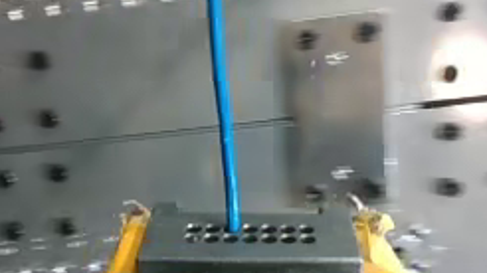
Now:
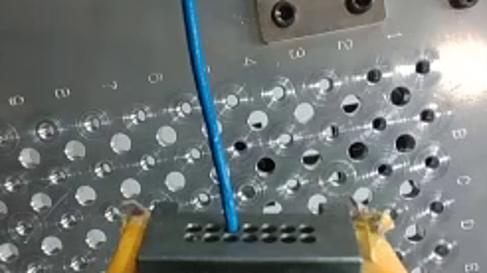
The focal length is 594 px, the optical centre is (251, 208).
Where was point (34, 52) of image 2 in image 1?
[126, 203]
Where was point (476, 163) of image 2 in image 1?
out of view
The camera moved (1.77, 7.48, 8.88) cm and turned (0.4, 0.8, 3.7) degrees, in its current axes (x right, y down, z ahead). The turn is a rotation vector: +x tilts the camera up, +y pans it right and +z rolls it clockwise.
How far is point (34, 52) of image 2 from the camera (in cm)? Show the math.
In image 1: (126, 203)
Lens distortion: small
Corrected for the turn = (126, 203) rotated by (-0.4, -0.8, -3.7) degrees = (117, 216)
Disparity in y = 216 - 52 = 164 px
Pixels from centre = 216 - 208 = 8 px
Depth = (focal length * move down - pixels from centre * move ahead) / disparity = (594 * 7.48 - 8 * 8.88) / 164 = (4443.12 - 71.04) / 164 = 4372.08 / 164 = 26.7 cm
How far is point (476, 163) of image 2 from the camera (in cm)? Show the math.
In image 1: out of view, so can't triangulate
Estimated depth ≈ 27.5 cm
